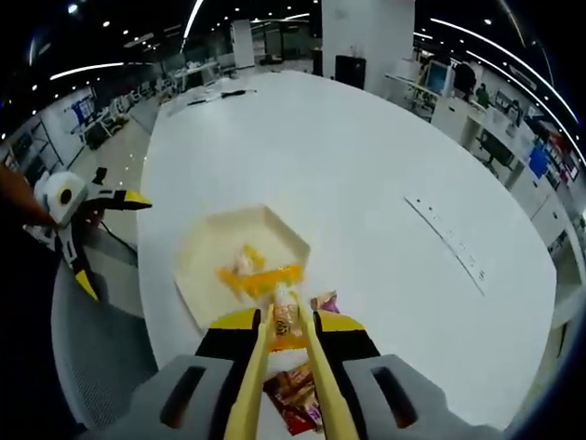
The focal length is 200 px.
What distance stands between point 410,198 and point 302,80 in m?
1.171

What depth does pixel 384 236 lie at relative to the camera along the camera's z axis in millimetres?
333

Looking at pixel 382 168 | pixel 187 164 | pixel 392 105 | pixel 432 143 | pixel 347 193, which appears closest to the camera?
pixel 347 193

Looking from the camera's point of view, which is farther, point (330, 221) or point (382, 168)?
point (382, 168)

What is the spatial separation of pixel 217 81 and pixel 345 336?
175.0cm

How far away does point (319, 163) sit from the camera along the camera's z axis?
46.7 centimetres

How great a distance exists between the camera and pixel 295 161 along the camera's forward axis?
47.4 centimetres

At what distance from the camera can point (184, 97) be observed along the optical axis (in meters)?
1.020

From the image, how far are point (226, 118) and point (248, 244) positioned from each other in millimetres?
613

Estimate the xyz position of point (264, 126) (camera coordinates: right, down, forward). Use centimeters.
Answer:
(-9.4, -31.5, 60.8)

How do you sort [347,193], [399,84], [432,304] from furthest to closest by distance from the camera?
[399,84], [347,193], [432,304]

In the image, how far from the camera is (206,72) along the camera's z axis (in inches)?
145.36

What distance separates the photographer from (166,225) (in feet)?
1.185

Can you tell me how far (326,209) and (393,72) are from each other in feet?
8.780

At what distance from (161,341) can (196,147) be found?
0.558 m

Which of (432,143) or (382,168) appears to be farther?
(432,143)

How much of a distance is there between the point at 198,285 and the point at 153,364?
0.571 ft

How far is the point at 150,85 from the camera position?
138.23 inches

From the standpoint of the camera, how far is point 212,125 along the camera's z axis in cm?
65.7

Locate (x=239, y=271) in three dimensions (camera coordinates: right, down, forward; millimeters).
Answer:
(-77, 74, 272)

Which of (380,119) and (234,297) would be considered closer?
(234,297)

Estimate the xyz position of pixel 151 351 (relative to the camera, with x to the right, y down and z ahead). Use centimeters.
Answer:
(-23.9, 22.1, 21.0)

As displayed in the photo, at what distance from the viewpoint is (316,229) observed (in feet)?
1.139
